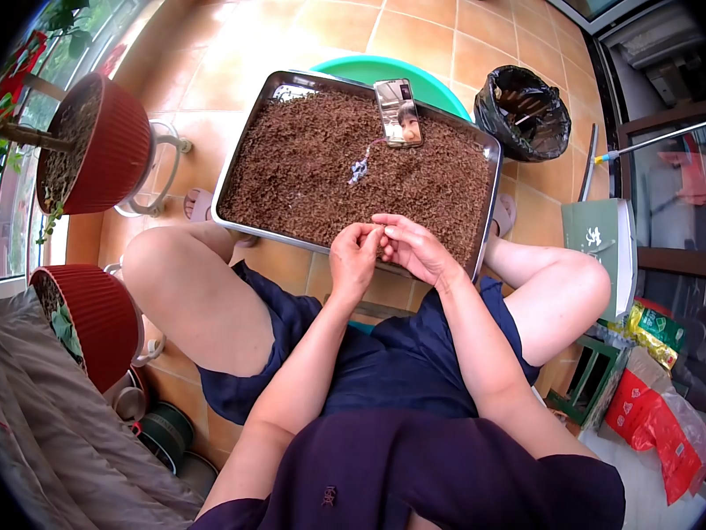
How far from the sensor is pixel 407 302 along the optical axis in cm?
76.2

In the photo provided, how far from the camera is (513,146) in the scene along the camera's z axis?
51.7 centimetres

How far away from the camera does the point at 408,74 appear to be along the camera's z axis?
21.75 inches

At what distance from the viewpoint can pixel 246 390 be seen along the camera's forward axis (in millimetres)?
321

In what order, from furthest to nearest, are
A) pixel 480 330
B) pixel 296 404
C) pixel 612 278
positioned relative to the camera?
pixel 612 278 > pixel 480 330 > pixel 296 404

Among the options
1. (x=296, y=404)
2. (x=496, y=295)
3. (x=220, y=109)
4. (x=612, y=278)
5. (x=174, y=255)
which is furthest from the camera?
(x=220, y=109)

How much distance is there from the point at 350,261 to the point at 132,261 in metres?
0.31

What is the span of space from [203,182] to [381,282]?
0.62 meters

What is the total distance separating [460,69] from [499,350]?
905 millimetres

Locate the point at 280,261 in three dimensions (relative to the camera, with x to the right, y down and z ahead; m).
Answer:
(-0.198, -0.009, 0.727)

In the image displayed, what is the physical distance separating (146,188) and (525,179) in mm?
1283

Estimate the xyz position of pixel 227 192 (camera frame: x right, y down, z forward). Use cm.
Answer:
(-26.4, -15.3, 51.6)

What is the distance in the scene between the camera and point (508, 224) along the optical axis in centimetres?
73.2

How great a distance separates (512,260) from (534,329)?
18.8cm

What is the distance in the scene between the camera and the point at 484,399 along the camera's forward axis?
1.095 feet

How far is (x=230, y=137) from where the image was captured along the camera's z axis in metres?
0.73

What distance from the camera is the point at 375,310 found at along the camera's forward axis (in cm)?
74.5

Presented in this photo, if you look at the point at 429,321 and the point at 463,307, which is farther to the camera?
the point at 429,321

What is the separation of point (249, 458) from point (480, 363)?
339 mm

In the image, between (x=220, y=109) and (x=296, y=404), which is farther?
(x=220, y=109)

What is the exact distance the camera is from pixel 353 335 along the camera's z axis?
45.4 centimetres

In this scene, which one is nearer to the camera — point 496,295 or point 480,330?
point 480,330

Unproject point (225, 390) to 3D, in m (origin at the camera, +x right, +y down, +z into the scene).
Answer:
(-0.176, 0.170, 0.314)
